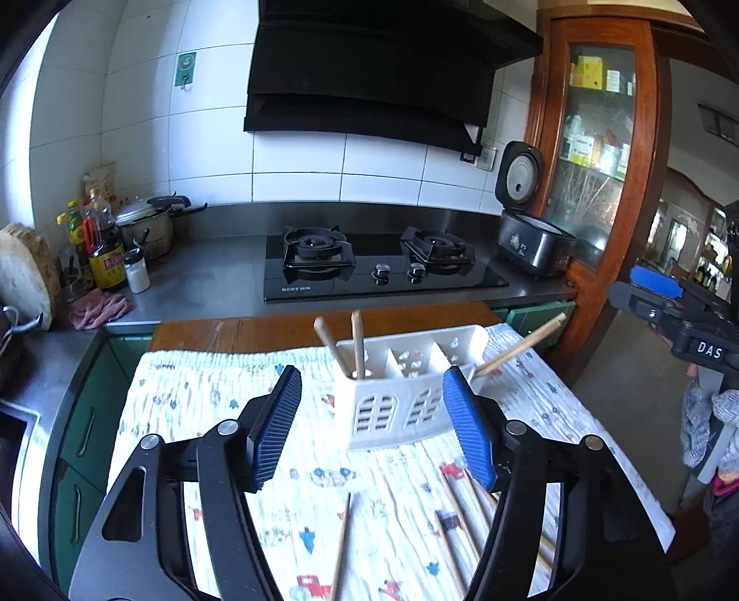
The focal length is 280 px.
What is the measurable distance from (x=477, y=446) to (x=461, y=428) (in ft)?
0.055

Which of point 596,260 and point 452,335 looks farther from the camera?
point 596,260

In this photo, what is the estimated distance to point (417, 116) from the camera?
88.0cm

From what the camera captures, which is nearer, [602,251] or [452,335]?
[452,335]

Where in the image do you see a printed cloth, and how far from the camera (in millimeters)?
[324, 486], 284 millimeters

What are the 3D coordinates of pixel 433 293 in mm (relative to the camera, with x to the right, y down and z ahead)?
(165, -15, 764)

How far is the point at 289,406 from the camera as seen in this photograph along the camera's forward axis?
9.8cm

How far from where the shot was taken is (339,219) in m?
1.042

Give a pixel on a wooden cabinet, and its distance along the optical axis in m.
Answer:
(596,153), 0.792 m

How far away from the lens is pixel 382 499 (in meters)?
0.276

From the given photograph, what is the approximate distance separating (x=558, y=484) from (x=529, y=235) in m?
0.867

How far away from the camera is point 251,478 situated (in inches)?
2.39

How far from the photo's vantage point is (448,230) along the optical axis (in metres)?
1.208

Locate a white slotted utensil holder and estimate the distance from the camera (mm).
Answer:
(397, 407), 295 mm

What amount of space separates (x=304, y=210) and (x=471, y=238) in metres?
0.743

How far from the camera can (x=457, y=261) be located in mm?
936

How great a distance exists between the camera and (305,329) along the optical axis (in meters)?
0.537

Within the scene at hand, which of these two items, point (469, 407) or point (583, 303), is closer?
point (469, 407)

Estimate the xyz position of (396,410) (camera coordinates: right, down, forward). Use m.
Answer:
(0.026, 0.124, 0.299)

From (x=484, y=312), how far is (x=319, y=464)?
0.530 m
